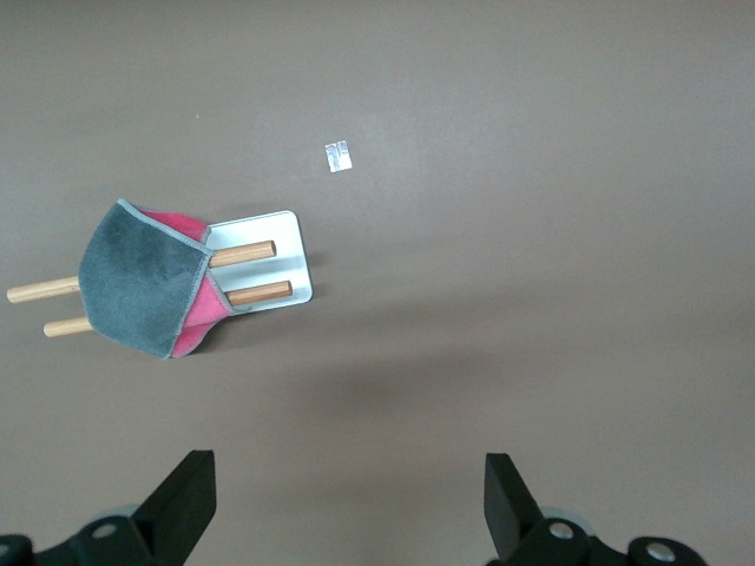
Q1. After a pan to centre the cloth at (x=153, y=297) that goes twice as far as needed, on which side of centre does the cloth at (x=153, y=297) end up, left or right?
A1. right

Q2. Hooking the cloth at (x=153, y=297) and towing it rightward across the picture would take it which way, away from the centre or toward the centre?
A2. toward the centre

